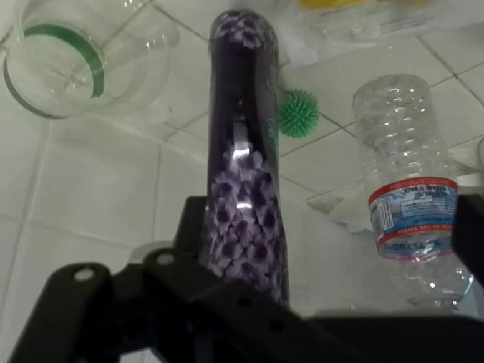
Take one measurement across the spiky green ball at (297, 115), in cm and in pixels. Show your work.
Physical span ≈ 3.9 cm
Edge pixels: (294, 90), (301, 137)
Apparent span = √((301 − 294)² + (137 − 90)²) = 48 px
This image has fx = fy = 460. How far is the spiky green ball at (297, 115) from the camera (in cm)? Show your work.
Depth = focal length × physical span / apparent span = 460 × 3.9 / 48 = 37.4 cm
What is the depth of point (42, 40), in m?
0.32
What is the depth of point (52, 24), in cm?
30.5
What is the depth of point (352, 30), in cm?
29.0
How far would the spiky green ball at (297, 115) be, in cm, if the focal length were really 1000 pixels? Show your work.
Depth = focal length × physical span / apparent span = 1000 × 3.9 / 48 = 81.2 cm
